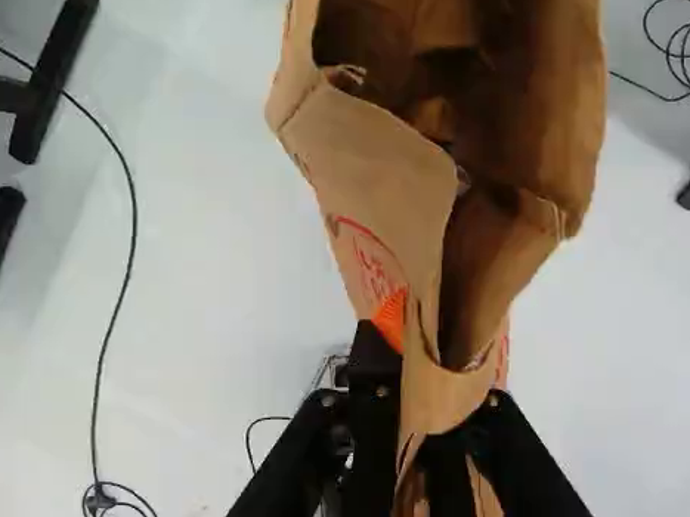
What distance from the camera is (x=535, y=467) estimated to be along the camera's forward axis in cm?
9.3

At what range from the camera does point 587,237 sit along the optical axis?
3.565ft

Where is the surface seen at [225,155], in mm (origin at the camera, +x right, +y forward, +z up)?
(-390, 1253, 344)

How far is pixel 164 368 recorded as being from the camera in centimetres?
145.1

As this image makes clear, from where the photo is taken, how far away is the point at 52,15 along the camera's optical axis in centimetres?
127.3

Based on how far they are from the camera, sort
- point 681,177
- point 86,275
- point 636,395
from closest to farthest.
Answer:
point 681,177 < point 636,395 < point 86,275

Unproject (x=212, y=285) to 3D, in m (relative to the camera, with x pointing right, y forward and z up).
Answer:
(-0.460, 1.352, -0.096)

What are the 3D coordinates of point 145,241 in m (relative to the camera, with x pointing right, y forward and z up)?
(-0.683, 1.364, 0.061)

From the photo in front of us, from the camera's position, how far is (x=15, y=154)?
1.37 m

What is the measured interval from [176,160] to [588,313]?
4.998ft

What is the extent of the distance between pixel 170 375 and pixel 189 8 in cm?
127.0

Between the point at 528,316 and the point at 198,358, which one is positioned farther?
the point at 198,358

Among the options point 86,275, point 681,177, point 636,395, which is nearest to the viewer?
point 681,177

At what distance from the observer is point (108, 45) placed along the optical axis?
1.25m

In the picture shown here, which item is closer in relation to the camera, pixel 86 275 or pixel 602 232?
pixel 602 232

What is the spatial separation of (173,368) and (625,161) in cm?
177.8

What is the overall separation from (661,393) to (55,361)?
2288mm

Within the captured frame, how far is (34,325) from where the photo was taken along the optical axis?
151.3 centimetres

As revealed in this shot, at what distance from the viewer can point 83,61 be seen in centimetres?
128.0

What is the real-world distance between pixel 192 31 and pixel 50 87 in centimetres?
50.4

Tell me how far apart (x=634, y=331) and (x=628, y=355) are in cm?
9.2

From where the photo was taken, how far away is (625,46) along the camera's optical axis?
96.5 cm

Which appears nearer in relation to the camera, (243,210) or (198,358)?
(243,210)
